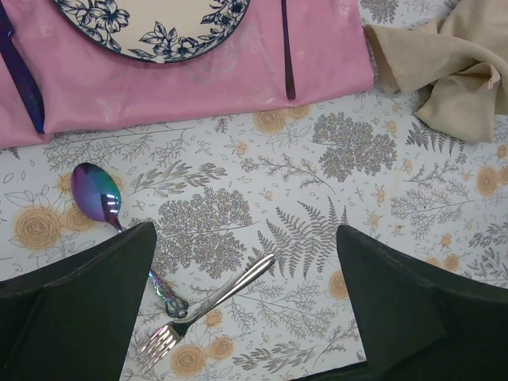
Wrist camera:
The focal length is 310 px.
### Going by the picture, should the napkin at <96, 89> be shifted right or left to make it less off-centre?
right

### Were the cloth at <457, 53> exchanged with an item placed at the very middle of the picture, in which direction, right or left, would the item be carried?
right

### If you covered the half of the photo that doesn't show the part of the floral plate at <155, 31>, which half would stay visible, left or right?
left

